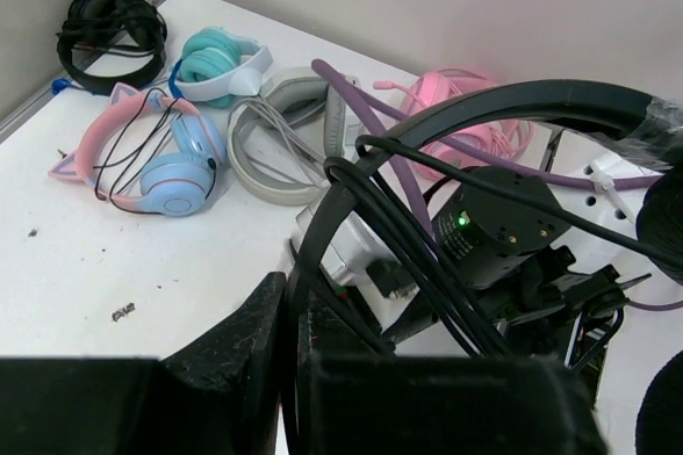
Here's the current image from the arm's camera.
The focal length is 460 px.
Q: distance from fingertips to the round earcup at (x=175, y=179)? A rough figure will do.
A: 427 mm
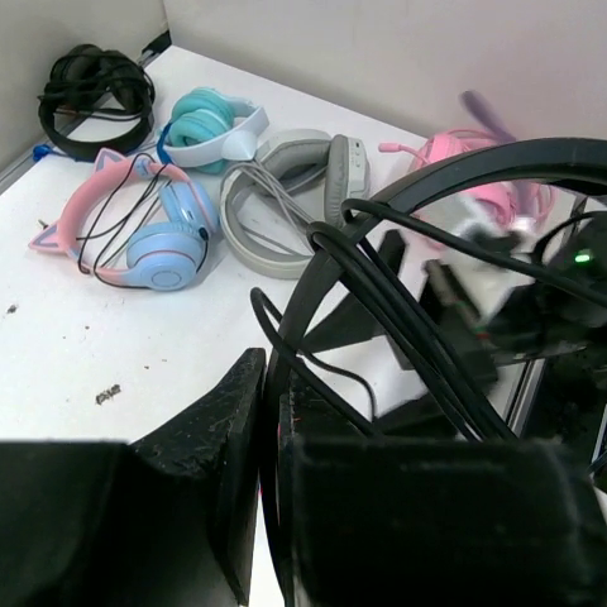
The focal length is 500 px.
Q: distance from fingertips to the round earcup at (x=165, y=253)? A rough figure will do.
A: 422 mm
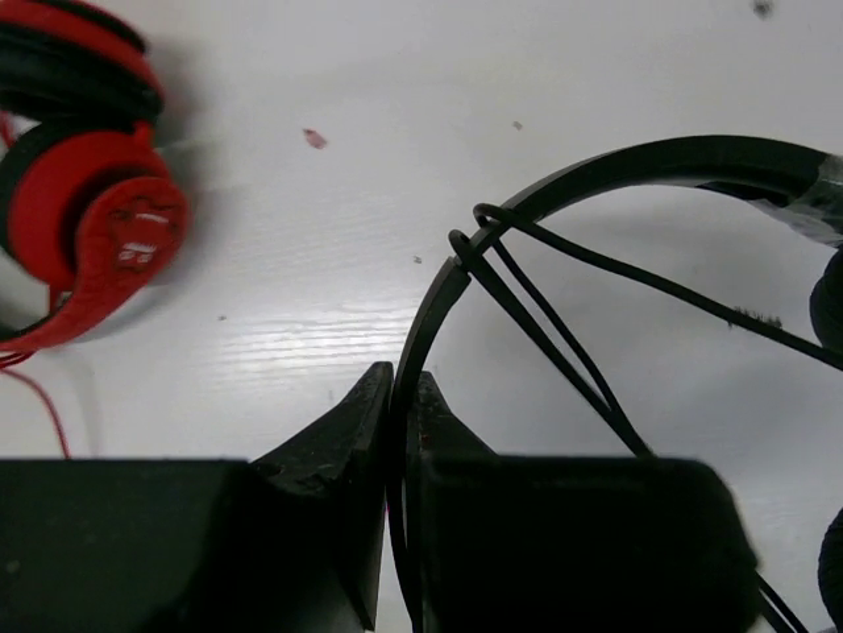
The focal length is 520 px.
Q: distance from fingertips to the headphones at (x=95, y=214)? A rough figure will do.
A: 177 mm
